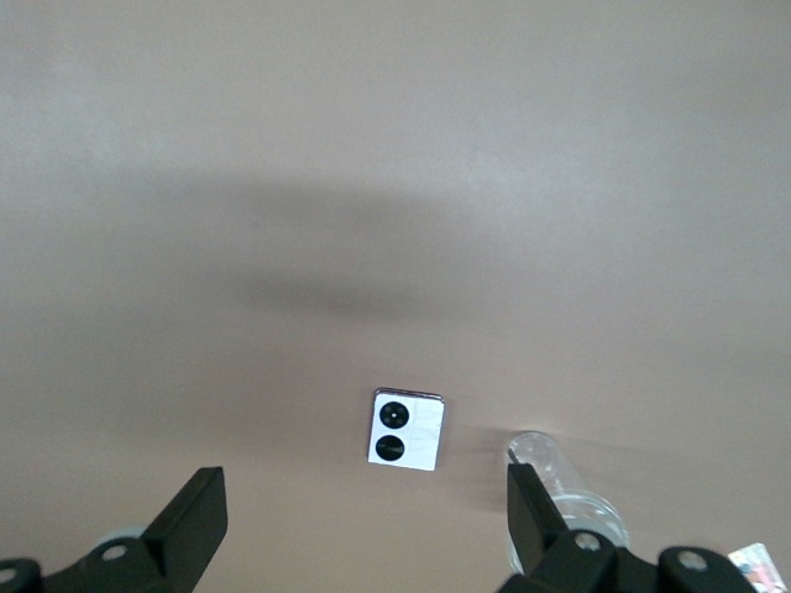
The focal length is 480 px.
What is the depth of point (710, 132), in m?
0.446
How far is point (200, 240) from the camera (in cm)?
49.8
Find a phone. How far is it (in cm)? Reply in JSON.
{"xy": [408, 430], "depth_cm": 51.8}
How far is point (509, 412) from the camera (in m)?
0.521
